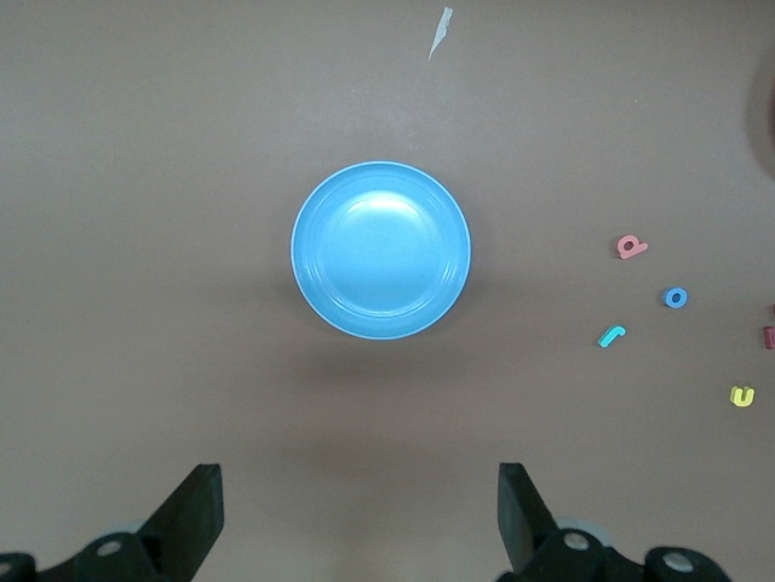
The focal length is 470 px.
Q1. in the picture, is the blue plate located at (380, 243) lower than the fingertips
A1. No.

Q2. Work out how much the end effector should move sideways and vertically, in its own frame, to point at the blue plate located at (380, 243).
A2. Left 0.2 cm, up 9.0 cm.

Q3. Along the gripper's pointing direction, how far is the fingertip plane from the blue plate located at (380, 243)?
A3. 38.2 cm.

